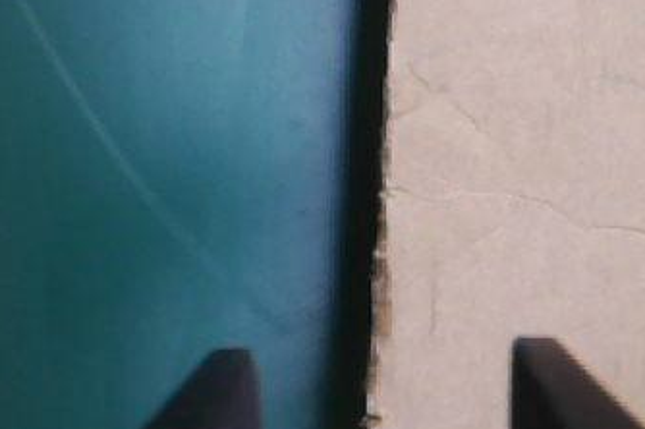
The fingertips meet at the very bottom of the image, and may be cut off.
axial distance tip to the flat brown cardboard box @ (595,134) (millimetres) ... 110
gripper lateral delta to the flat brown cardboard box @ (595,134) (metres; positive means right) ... 0.051
